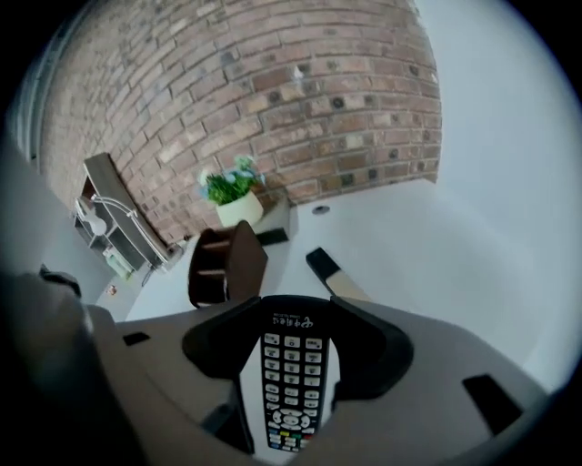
- How much distance separates the camera from the spot at (329, 292), in mm?
= 228
- If you measured straight from the spot at (208, 192) to the spot at (329, 292) with a ruler, what would you get, in mm?
= 346
- How far away from the viewer does the spot at (205, 144) sit, in mm?
= 354
- Does the spot at (357, 313) lie beyond 40 millimeters of the camera?
= Yes
- Estimate how far from the lens the spot at (271, 217) is. Use mm.
= 387
- Compute the norm of the vector from the spot at (271, 217) to the spot at (205, 144). Use mm.
= 326
- Of the two, the spot at (208, 192) and the spot at (352, 216), which one is farther back?
= spot at (352, 216)
